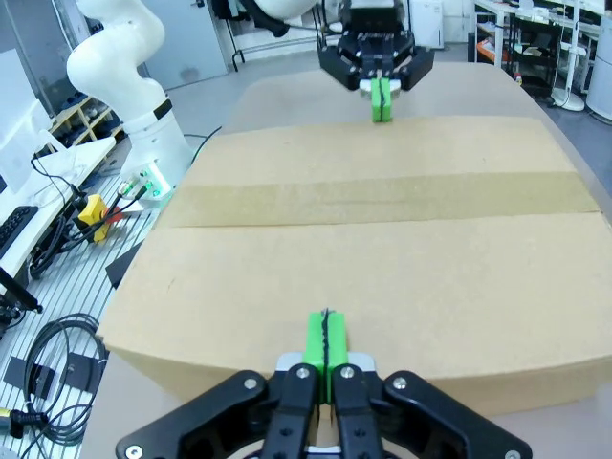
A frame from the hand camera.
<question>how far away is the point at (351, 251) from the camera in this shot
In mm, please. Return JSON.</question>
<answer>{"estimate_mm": 206}</answer>
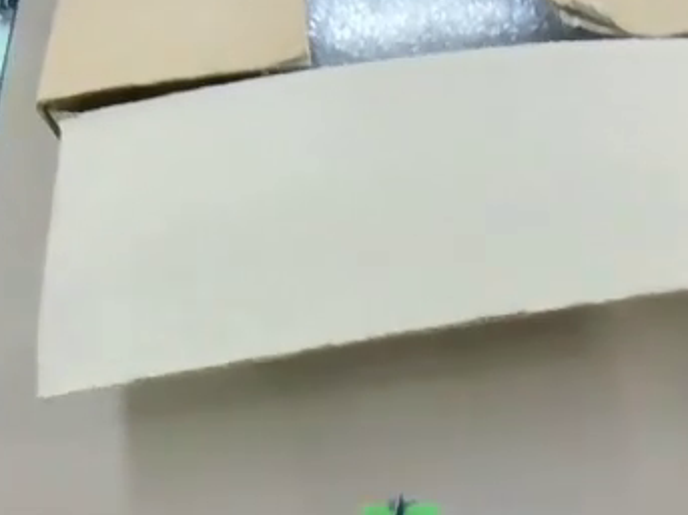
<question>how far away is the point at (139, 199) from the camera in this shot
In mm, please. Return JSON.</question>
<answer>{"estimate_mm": 262}</answer>
